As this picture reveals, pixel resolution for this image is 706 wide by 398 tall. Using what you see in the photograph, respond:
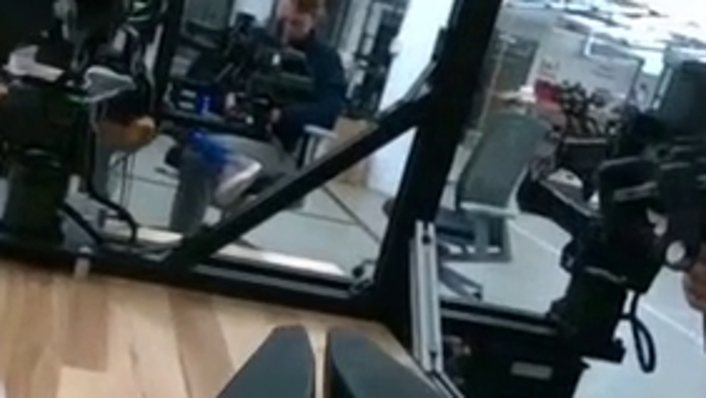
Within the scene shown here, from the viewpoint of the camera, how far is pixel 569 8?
4868 mm

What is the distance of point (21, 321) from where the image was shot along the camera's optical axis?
61.2 cm

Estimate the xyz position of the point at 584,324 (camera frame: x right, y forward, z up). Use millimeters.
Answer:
(255, 939, -141)

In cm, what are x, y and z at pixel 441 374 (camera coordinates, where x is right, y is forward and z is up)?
(8.0, 76.2, -16.3)

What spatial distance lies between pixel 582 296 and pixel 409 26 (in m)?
4.04

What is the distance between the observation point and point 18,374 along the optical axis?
1.738 feet

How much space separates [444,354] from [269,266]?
20.6cm

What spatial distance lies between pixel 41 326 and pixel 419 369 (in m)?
0.35

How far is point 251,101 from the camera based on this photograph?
8.348 feet

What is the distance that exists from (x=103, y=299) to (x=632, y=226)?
1.846ft

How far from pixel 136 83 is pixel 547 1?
429.0 cm

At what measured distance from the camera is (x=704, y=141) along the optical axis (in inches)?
31.95

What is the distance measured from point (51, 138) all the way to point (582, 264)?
23.32 inches

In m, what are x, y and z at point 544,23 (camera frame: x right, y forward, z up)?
(1.084, 4.896, 1.008)

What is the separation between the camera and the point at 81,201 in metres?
0.79

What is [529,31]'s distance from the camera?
4902 millimetres

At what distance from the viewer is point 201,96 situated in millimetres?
2558

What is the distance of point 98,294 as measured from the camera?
2.362 feet
